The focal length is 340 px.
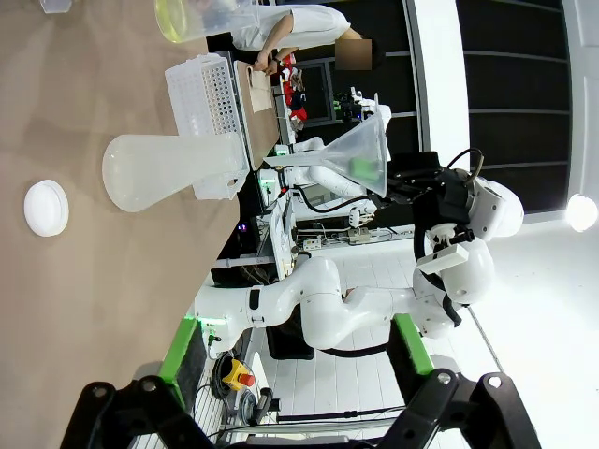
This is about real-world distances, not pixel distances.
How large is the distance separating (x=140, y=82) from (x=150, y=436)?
657 mm

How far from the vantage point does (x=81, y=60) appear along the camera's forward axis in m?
0.311

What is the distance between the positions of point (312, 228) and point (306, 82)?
2.093 metres

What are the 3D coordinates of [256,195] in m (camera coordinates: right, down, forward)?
(-0.237, -0.199, 1.900)

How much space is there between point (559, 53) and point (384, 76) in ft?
9.491

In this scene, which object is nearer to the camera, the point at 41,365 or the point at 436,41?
the point at 41,365

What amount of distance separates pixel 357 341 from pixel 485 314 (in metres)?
1.422

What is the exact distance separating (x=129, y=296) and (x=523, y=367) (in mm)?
3299

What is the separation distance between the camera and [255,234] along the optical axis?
299.5 cm

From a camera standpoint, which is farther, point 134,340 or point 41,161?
point 134,340

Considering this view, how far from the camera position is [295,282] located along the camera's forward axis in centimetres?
87.0

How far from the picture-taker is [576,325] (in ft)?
8.622

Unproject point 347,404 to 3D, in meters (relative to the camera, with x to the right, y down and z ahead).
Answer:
(0.407, 1.449, 2.542)

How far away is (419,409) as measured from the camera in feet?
0.266

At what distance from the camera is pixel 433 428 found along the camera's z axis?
74 millimetres

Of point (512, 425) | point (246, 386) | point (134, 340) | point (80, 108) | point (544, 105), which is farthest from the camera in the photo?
point (544, 105)

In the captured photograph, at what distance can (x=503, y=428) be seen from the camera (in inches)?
2.73

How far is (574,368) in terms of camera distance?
2.223 m

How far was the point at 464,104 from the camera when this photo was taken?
3787 millimetres

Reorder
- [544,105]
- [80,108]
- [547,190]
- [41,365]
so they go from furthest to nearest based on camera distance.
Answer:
[547,190] > [544,105] > [80,108] > [41,365]

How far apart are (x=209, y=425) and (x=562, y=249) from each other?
5030 millimetres

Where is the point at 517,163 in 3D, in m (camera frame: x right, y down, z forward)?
(3.237, -0.993, 4.232)

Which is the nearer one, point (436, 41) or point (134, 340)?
point (134, 340)
